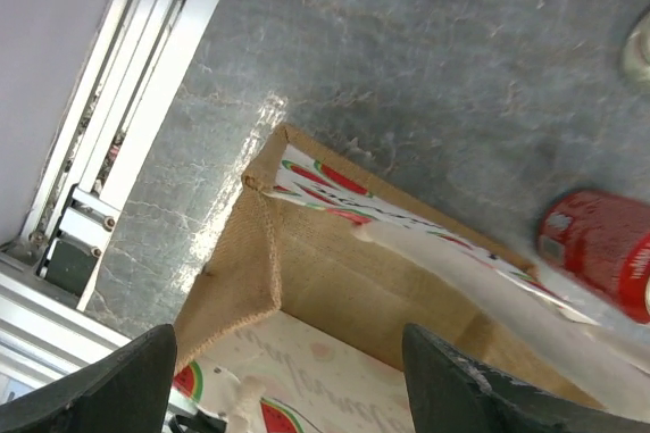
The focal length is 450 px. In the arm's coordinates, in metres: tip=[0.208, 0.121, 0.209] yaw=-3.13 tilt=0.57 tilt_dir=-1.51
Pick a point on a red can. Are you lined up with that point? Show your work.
Red can: at (593, 238)
Spot straight below the gripper: (297, 220)
Error right in the picture ≈ 0.185 m
Error up in the picture ≈ -0.001 m
Picture right, in the arm's axes = (cos(yaw), sin(yaw)) = (cos(-3.13), sin(-3.13)) = (-1.000, -0.012)
Picture up, in the arm's axes = (-sin(yaw), cos(yaw)) = (0.012, -1.000)
Move = error right × picture right + error up × picture up = 0.185 × (-1.000, -0.012) + (-0.001) × (0.012, -1.000) = (-0.185, -0.001) m
New position = tip + move = (0.208, 0.121) + (-0.185, -0.001) = (0.023, 0.120) m
Length of the move = √((-0.185)² + (-0.001)²) = 0.185 m
Lined up (within 0.02 m)? 0.185 ≥ 0.02, so no
